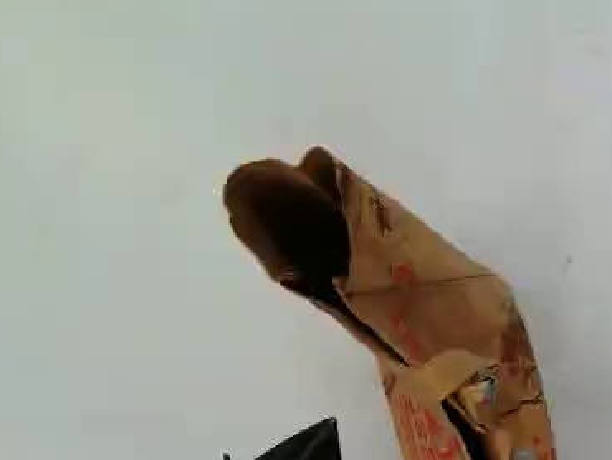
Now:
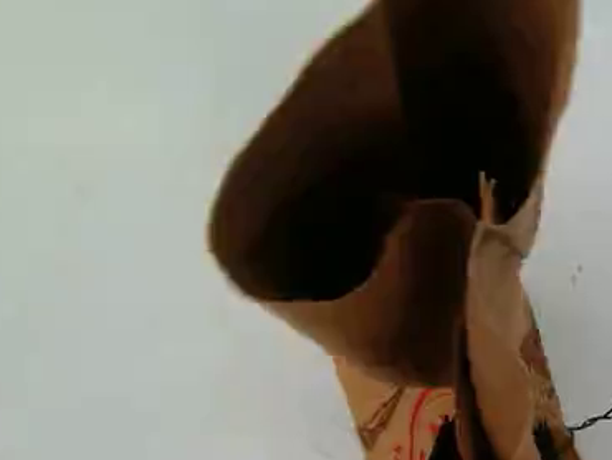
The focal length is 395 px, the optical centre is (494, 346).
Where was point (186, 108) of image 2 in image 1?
[260, 131]
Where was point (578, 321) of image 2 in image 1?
[566, 299]
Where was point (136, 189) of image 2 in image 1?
[220, 194]
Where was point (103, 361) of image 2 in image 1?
[190, 330]
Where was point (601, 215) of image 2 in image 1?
[584, 217]
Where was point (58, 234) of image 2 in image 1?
[154, 228]
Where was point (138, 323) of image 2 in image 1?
[219, 300]
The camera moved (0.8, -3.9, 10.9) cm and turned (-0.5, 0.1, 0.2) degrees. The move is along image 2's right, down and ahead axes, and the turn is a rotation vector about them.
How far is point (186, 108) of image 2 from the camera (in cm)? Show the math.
Same point in image 1: (260, 131)
Lens distortion: too large to triangulate
Depth ≈ 37.9 cm
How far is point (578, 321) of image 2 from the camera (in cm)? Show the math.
Same point in image 1: (566, 299)
Lens distortion: small
Without the rotation = (566, 299) rotated by (0.5, -0.1, -0.2) degrees = (565, 295)
Parallax in y = 295 − 321 = -26 px
Pixels from centre = 295 − 346 = -51 px
Depth = (focal length × move down − pixels from centre × move ahead) ÷ parallax = (395 × (-3.9) − (-51) × 10.9) ÷ (-26) = (-1540.5 − (-555.9)) ÷ (-26) = -984.6 ÷ (-26) = 37.9 cm
